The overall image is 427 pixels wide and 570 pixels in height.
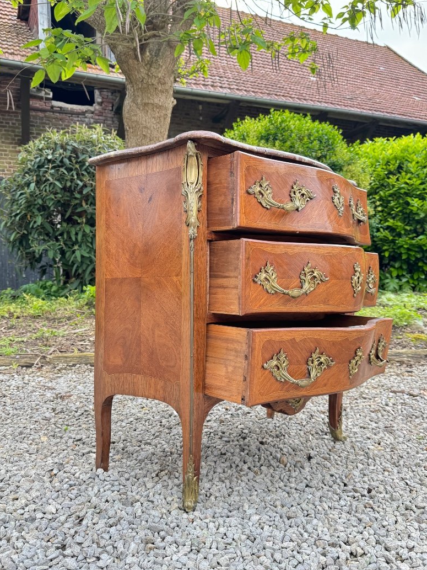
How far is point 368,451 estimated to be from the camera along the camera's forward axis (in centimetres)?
213

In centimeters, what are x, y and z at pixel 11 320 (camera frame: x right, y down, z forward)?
(-201, 35, 480)

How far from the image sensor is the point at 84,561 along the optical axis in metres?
1.31

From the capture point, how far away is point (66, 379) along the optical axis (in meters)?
3.27

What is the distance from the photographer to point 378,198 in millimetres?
6190

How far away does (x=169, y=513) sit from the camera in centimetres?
156

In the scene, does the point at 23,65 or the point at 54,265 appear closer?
the point at 54,265

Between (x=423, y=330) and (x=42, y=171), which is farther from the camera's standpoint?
(x=42, y=171)

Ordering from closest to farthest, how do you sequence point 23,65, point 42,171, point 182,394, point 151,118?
1. point 182,394
2. point 151,118
3. point 42,171
4. point 23,65

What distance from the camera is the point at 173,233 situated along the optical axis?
1571 mm

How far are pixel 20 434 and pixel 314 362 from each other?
1523mm

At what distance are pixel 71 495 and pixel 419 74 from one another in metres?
14.2

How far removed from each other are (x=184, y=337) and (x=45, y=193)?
183 inches

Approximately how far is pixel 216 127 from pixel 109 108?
6.65ft

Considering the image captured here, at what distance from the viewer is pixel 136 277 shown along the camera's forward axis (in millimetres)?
1705

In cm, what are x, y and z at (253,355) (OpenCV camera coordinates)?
(12, 21, 140)

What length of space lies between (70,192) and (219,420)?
4111mm

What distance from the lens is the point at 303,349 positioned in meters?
1.52

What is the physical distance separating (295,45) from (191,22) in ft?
3.35

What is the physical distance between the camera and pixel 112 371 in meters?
1.80

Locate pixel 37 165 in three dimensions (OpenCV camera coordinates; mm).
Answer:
(-2085, -1408, 5743)

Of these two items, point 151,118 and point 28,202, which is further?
point 28,202

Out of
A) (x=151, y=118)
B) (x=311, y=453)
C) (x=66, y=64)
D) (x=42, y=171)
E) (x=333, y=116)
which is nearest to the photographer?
(x=311, y=453)
